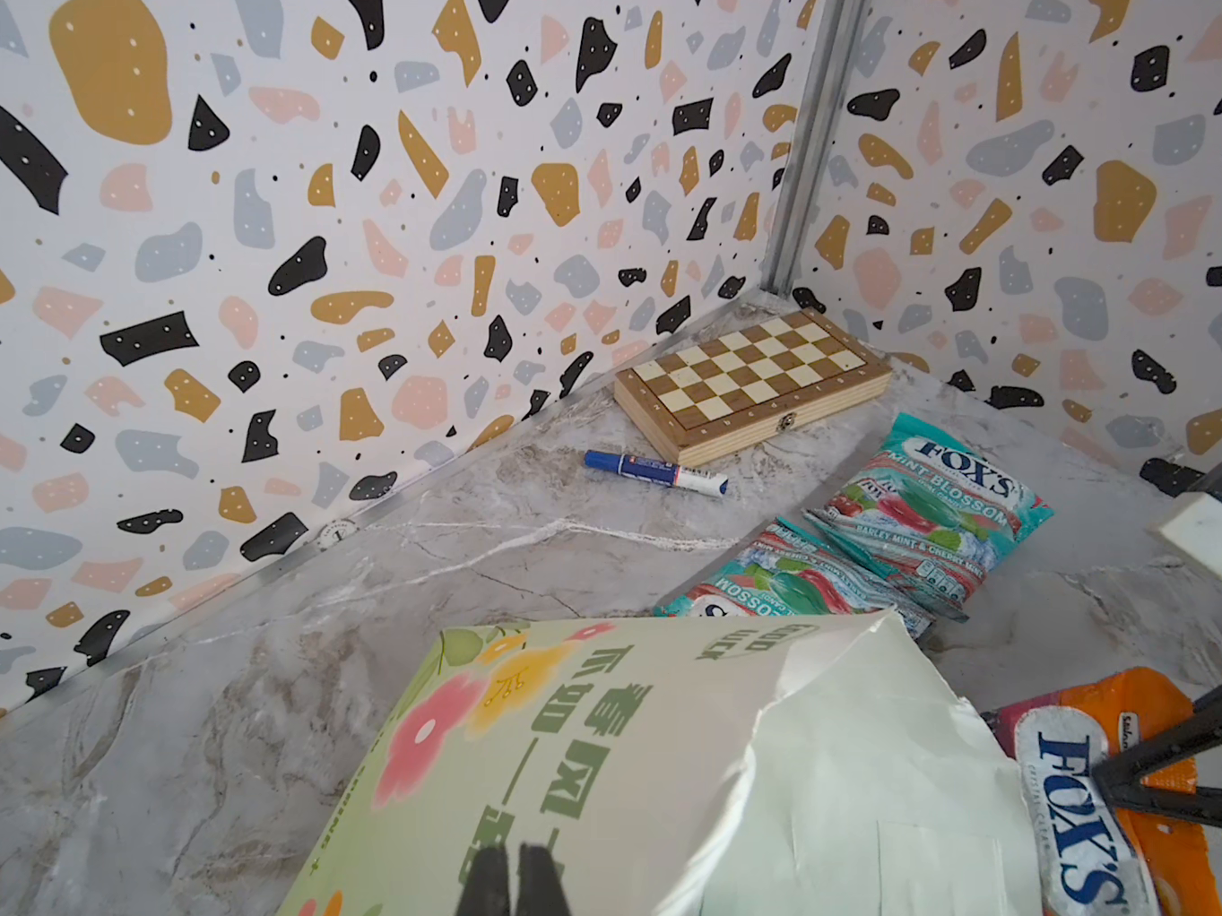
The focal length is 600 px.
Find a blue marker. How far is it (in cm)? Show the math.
Location: (637, 468)
Edge pixels: (586, 456), (726, 488)
Span in pixels = √((726 - 586)² + (488 - 456)²) = 144 px
Real span ≈ 12.9 cm
Depth = focal length × real span / span in pixels = 600 × 12.9 / 144 = 53.8 cm
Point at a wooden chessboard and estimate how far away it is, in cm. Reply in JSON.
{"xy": [744, 386], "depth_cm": 58.4}
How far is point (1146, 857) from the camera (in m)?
0.245
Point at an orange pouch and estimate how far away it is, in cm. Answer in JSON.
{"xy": [1127, 876], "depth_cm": 24.4}
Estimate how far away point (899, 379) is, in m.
0.620
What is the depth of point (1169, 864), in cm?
24.0
